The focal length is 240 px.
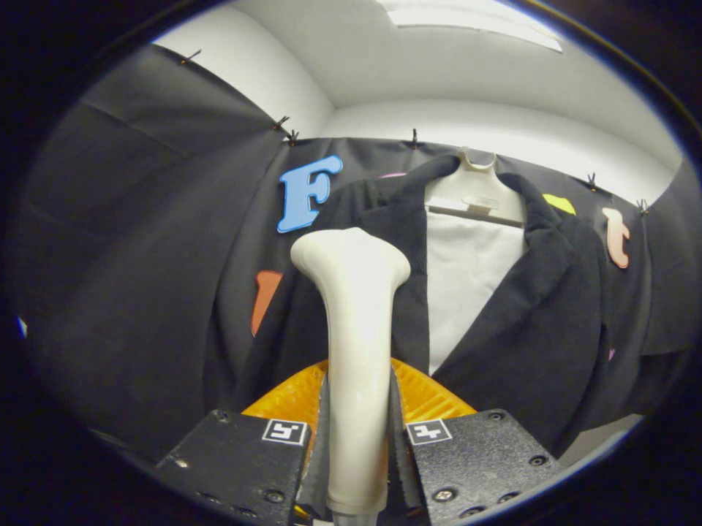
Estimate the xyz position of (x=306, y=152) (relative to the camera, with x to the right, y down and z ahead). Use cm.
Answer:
(-21.4, -58.7, 96.4)

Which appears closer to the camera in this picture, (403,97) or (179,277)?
(179,277)

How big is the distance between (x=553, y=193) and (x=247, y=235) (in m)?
1.08

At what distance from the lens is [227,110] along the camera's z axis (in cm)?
64.2

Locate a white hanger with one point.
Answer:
[476,191]

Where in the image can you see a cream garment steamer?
(357, 343)

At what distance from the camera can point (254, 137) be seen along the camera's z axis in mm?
817

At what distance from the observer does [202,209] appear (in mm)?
643

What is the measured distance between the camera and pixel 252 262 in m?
0.74

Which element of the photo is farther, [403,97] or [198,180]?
[403,97]

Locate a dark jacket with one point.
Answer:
(547, 314)

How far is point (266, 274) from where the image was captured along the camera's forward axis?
722 millimetres

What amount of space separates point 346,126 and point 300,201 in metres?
1.22

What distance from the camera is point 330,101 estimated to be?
5.612 ft

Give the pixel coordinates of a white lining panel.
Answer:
(467, 285)

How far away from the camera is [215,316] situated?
2.029 feet

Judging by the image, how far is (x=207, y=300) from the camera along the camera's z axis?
24.14 inches

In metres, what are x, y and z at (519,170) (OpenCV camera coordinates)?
(0.589, -0.382, 0.607)

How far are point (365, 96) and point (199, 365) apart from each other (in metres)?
2.37

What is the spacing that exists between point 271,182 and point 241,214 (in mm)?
214

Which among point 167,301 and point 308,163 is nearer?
point 167,301
